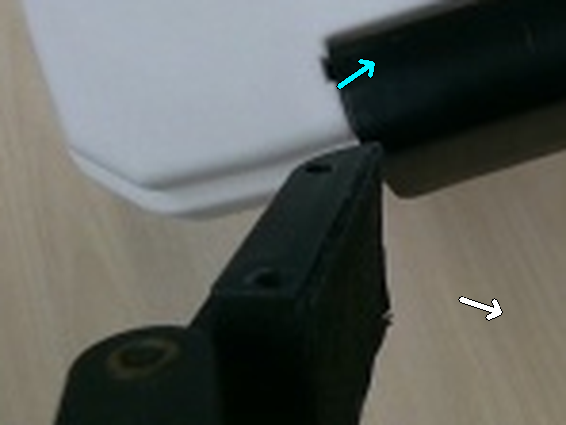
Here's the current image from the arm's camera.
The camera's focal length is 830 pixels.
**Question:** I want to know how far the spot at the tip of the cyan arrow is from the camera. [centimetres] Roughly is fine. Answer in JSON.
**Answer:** {"value_cm": 15}

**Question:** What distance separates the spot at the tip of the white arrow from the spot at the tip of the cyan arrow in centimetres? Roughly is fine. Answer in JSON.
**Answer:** {"value_cm": 16}

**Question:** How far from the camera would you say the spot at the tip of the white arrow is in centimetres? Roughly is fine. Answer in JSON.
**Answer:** {"value_cm": 28}

